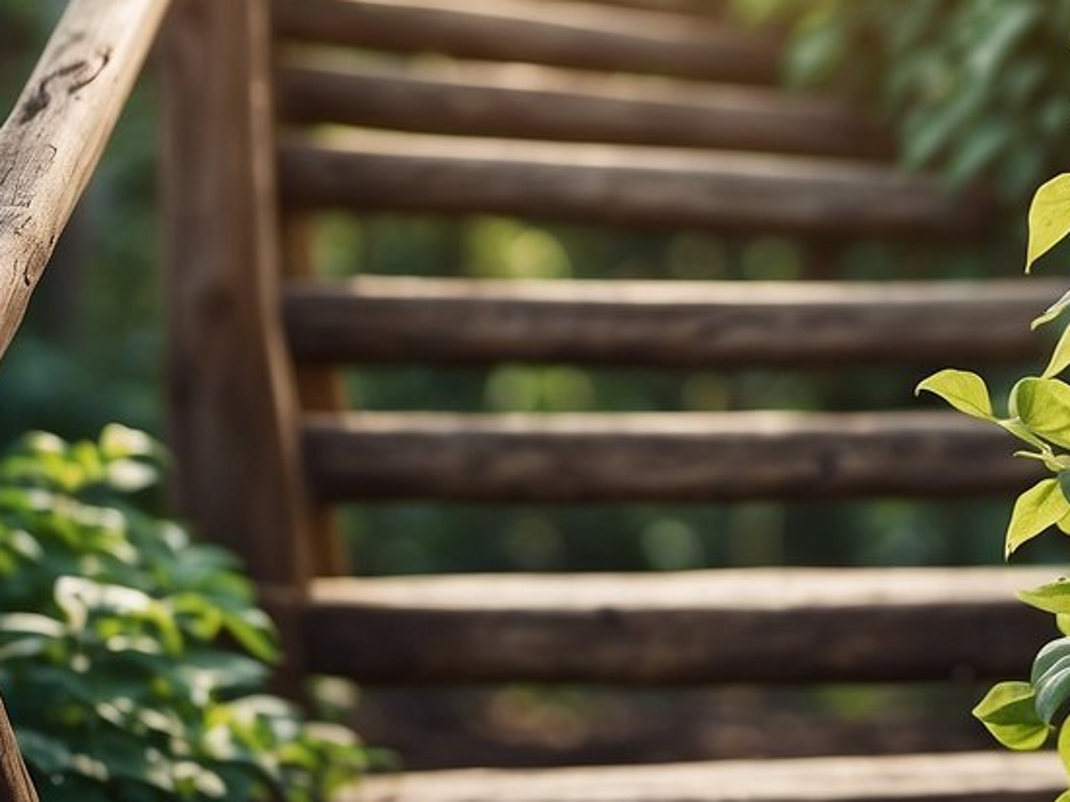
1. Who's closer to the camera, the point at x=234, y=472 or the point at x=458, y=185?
the point at x=234, y=472
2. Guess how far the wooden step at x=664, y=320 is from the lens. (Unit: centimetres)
about 345 cm
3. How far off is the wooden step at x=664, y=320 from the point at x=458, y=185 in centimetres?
about 47 cm
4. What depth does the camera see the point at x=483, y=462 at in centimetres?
about 327 cm
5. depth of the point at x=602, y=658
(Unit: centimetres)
about 305 cm
